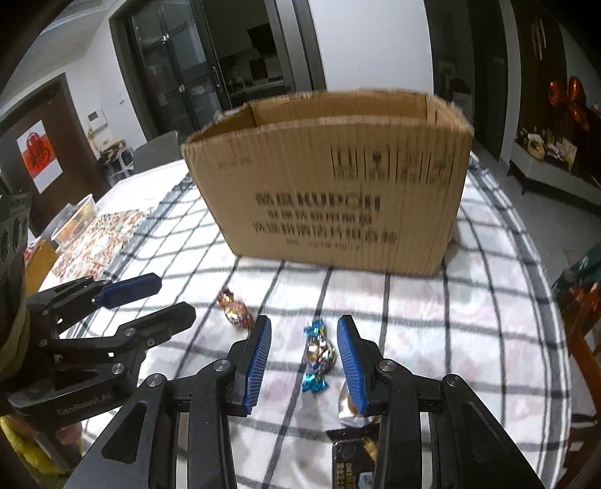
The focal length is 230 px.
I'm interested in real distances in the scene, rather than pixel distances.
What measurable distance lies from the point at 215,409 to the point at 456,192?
0.578ft

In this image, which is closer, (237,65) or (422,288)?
(422,288)

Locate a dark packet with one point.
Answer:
(352, 458)

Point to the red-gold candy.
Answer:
[234,310]

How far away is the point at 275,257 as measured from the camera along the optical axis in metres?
0.25

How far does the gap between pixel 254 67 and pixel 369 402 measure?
13.433 feet

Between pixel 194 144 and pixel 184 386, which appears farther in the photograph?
pixel 194 144

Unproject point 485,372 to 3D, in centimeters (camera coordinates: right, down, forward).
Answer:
(15.2, 9.4, 13.1)

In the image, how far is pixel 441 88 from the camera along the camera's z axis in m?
2.07

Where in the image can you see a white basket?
[75,222]

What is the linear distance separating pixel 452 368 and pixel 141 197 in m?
0.78

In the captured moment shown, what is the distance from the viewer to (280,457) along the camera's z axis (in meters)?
0.12

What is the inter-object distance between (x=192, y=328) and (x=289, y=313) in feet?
0.35

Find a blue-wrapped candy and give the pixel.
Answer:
(317,352)

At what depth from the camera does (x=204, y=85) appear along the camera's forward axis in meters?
1.19

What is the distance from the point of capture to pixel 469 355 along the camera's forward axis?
0.15m

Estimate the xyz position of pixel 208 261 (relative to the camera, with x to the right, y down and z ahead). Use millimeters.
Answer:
(-125, 4, 286)

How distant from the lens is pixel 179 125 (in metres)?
1.46

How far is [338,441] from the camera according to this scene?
0.401 ft

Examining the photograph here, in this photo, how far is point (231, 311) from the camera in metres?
0.21

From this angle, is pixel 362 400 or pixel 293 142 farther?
pixel 293 142
